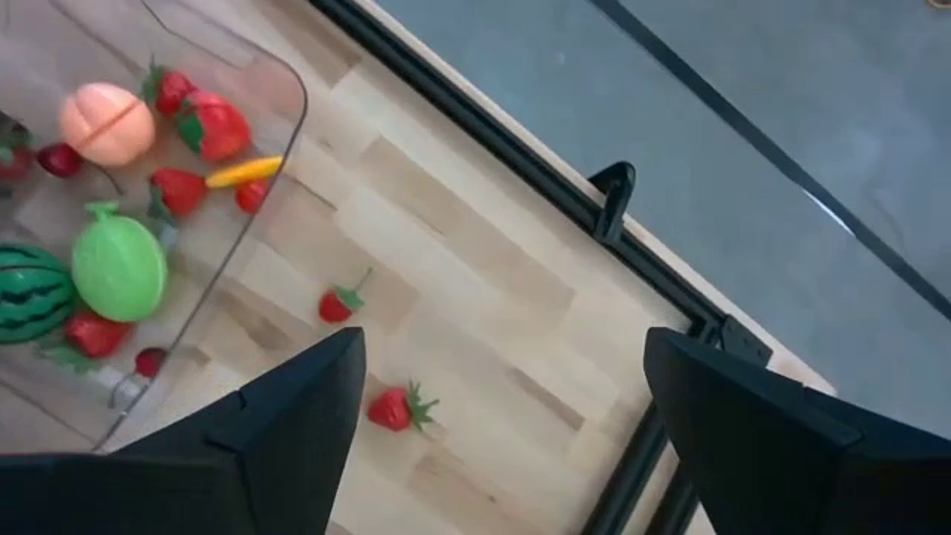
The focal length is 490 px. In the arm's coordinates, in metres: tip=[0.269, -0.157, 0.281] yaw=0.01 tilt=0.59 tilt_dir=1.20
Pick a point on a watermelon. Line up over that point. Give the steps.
Watermelon: pixel (37, 292)
Spot straight below the gripper: (399, 352)
Error right in the image: about -0.222 m
Error up in the image: about 0.033 m
Image right, in the arm's axes = (cos(yaw), sin(yaw)) = (cos(0.01), sin(0.01)) = (1.000, 0.010)
Image up, in the arm's axes = (-sin(yaw), cos(yaw)) = (-0.010, 1.000)
Move = error right * image right + error up * image up = -0.222 * (1.000, 0.010) + 0.033 * (-0.010, 1.000) = (-0.222, 0.031) m
New position = tip + move = (0.269, -0.157) + (-0.222, 0.031) = (0.047, -0.126) m
Distance to move = sqrt((-0.222)^2 + 0.031^2) = 0.224 m
Already lined up (within 0.02 m)? 0.224 >= 0.02, so no
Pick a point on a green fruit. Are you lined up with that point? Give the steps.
Green fruit: pixel (121, 269)
Spot straight below the gripper: (399, 352)
Error right in the image: about -0.184 m
Error up in the image: about 0.051 m
Image right, in the arm's axes = (cos(yaw), sin(yaw)) = (cos(0.01), sin(0.01)) = (1.000, 0.010)
Image up, in the arm's axes = (-sin(yaw), cos(yaw)) = (-0.010, 1.000)
Move = error right * image right + error up * image up = -0.184 * (1.000, 0.010) + 0.051 * (-0.010, 1.000) = (-0.185, 0.049) m
New position = tip + move = (0.269, -0.157) + (-0.185, 0.049) = (0.084, -0.108) m
Distance to move = sqrt((-0.185)^2 + 0.049^2) = 0.191 m
Lined up (within 0.02 m)? 0.191 >= 0.02, so no
